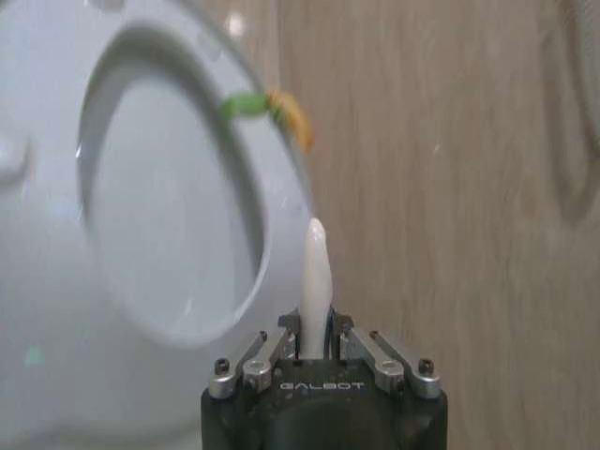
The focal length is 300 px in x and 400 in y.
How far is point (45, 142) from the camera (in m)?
0.24
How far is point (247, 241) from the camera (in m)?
0.43
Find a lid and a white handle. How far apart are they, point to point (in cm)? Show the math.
Lid: at (56, 244), depth ≈ 22.8 cm
White handle: at (316, 267), depth ≈ 19.2 cm
Gap across the image ≈ 19.7 cm
Depth gap = 22.8 − 19.2 = 3.6 cm
Total distance = √(gap across the image² + depth gap²) = √(19.7² + 3.6²) = 20.0 cm
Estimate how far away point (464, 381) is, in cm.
55.2
